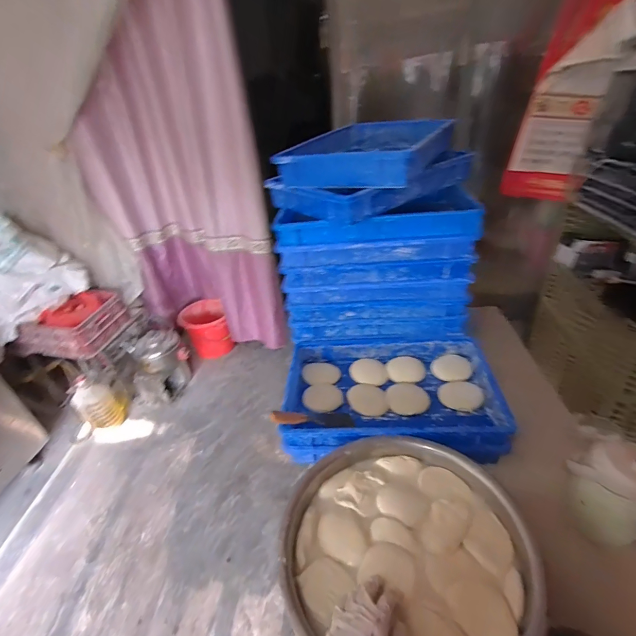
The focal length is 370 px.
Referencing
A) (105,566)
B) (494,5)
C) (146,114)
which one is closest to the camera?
(494,5)

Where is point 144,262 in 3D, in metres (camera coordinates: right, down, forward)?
(-1.007, -0.322, 2.162)

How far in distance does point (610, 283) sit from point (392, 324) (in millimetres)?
804

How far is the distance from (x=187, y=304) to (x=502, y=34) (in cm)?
213.2

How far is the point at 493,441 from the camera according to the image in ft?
2.419

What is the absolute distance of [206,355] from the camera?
2.385 m

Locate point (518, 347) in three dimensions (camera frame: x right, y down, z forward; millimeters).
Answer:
(622, 92, 1154)

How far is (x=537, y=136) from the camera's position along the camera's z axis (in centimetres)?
129.8

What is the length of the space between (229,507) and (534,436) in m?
1.223

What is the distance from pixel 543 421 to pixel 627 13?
124.3cm

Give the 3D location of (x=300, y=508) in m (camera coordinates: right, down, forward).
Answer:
(-0.031, 0.331, 0.647)

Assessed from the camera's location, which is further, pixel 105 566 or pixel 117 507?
pixel 117 507

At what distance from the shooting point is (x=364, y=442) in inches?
28.91

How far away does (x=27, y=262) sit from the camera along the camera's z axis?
1819 millimetres

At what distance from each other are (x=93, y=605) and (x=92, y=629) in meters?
0.074

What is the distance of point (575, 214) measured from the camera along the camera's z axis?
4.529 feet

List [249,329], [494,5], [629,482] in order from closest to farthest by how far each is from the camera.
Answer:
[629,482], [494,5], [249,329]

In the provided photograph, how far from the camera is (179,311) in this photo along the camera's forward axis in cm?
242.3

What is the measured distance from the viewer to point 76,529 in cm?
157.7

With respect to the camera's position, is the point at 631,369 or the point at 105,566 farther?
the point at 105,566

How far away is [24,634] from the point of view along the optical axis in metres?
1.296

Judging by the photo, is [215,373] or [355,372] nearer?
[355,372]

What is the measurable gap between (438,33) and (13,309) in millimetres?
2142
